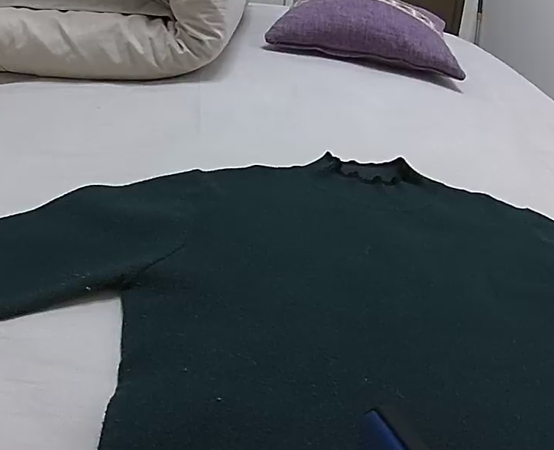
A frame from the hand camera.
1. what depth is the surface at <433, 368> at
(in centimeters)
32.9 centimeters
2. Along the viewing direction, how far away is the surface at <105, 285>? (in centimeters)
35.1 centimeters
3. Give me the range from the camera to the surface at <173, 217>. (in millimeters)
423 millimeters
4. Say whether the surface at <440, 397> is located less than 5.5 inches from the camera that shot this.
no
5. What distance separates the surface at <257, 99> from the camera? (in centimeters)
71.3 centimeters
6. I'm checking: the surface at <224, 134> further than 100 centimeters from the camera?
no
